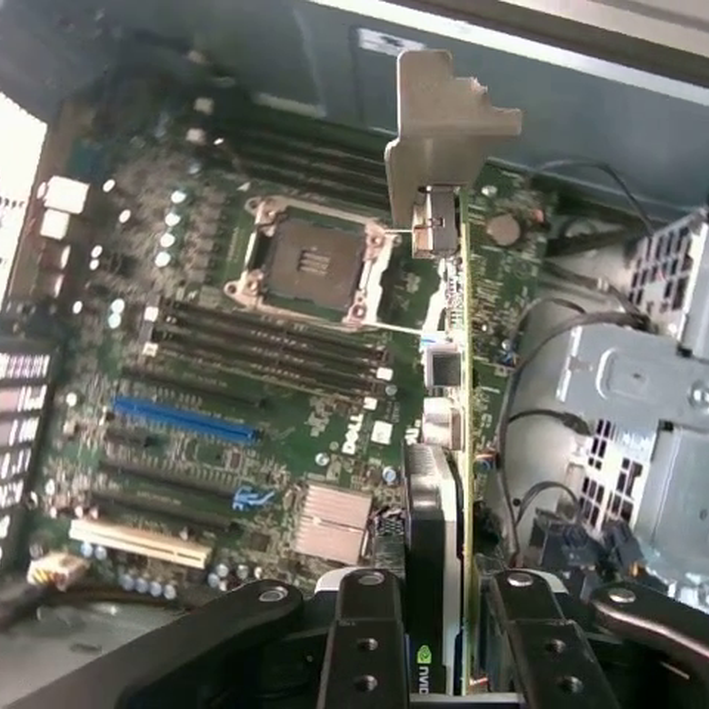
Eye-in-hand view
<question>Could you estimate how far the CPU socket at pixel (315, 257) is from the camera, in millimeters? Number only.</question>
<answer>373</answer>
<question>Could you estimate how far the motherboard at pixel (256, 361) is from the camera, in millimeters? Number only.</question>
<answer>372</answer>
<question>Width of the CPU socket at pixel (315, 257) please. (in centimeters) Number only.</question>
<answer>8.6</answer>
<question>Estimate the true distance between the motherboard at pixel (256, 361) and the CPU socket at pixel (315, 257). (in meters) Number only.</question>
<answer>0.076</answer>
